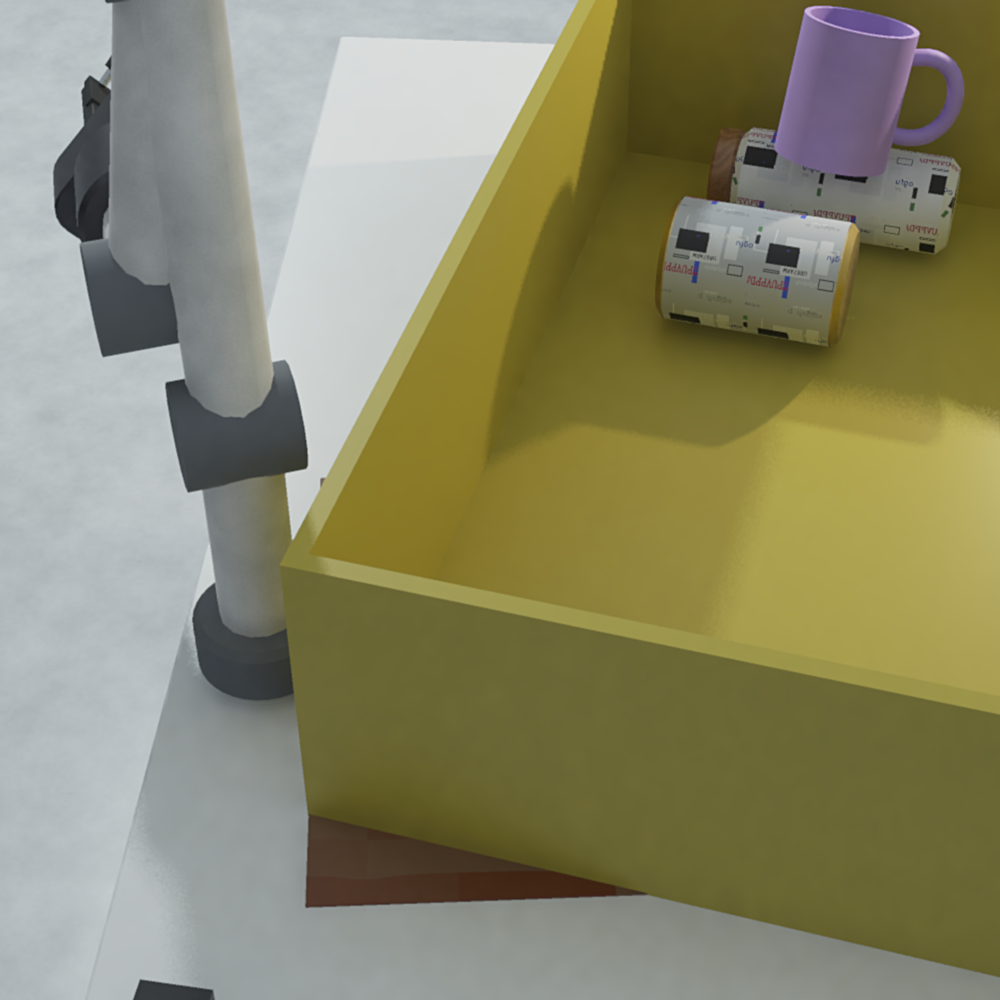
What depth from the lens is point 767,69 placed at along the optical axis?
1.366 m

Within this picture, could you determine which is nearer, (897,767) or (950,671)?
(897,767)

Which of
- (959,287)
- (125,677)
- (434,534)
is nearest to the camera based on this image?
(434,534)

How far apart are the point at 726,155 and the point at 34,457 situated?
1.036 metres

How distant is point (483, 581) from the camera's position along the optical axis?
1141mm

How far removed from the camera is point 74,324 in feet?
7.596

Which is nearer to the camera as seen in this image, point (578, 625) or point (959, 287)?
point (578, 625)

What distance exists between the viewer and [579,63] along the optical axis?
124.9 centimetres

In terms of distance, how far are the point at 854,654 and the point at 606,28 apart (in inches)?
17.15

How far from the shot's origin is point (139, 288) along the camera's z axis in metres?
0.948

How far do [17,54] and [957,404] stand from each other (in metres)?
1.797

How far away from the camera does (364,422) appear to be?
0.982 metres

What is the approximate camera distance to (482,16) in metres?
2.780

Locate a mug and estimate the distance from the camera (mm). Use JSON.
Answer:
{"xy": [856, 92], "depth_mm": 1250}

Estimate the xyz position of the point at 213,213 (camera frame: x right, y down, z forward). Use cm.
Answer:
(-12.3, -12.3, 91.3)

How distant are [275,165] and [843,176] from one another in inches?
51.96

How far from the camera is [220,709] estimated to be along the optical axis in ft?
3.545

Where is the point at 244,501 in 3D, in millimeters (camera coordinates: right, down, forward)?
(-120, 1, 1004)
